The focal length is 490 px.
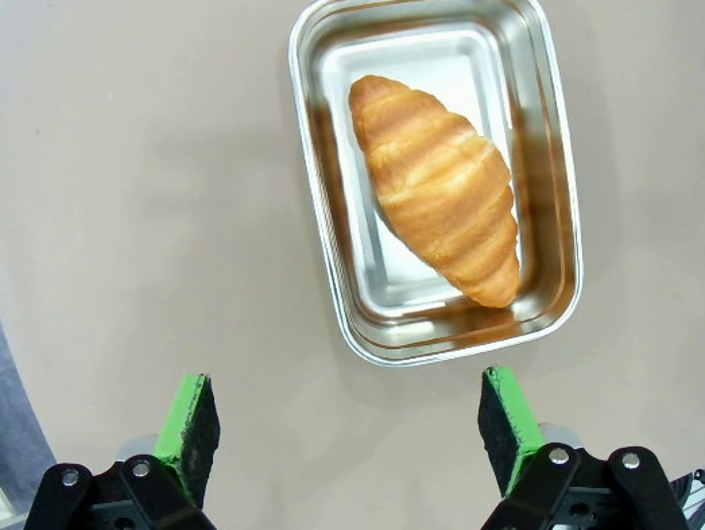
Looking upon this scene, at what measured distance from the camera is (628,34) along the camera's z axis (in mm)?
259

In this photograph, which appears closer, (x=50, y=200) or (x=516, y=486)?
(x=516, y=486)

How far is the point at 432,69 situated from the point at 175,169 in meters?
0.163

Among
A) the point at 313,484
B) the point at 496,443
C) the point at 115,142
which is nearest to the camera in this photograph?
the point at 496,443

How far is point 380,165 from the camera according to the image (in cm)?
25.5

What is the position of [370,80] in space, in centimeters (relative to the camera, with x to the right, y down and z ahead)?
(0.9, -10.2, 25.8)

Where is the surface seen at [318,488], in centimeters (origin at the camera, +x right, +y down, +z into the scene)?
(-2.6, 16.2, 32.8)

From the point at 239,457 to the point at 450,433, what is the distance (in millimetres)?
149

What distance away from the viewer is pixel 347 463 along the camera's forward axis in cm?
32.3

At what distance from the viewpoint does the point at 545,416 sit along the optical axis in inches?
12.45

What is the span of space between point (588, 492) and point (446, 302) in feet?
0.685

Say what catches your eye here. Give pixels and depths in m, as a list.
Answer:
- open tin [556, 108]: 0.238 m
- bread roll [434, 189]: 0.247 m

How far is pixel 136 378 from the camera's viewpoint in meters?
0.309

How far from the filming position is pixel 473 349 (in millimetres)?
265

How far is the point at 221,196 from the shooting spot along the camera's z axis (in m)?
0.283

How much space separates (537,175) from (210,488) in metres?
0.311

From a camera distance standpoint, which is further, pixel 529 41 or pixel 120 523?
pixel 529 41

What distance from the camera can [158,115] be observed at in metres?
0.272
